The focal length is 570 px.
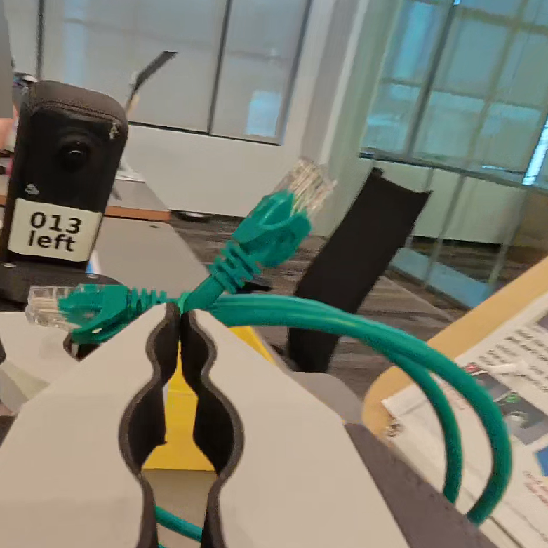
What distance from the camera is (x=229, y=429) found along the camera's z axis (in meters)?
0.094

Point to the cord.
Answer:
(377, 336)

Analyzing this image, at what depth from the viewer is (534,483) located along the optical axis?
12.80 inches

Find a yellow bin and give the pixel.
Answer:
[174,431]

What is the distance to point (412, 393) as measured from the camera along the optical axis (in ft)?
1.383

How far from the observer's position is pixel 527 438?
0.352 metres

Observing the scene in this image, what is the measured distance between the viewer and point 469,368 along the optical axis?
42.0 cm

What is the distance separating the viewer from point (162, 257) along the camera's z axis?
1.546m
